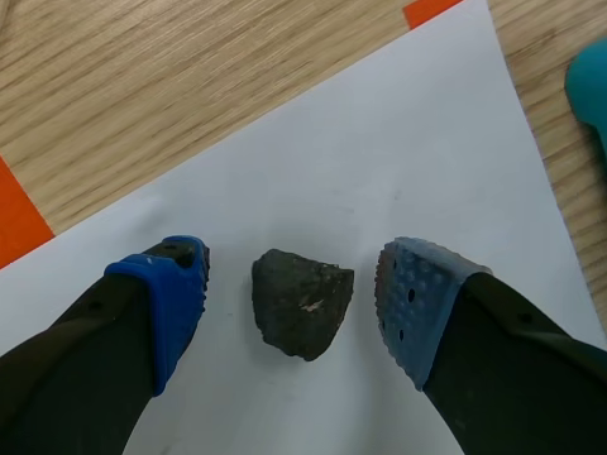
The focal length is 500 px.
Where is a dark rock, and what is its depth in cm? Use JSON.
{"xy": [301, 296], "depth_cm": 10.9}
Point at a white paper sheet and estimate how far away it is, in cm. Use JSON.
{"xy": [264, 448], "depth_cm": 13.7}
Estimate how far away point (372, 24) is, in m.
0.115
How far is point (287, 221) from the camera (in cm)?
12.3
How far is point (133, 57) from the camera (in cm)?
11.0
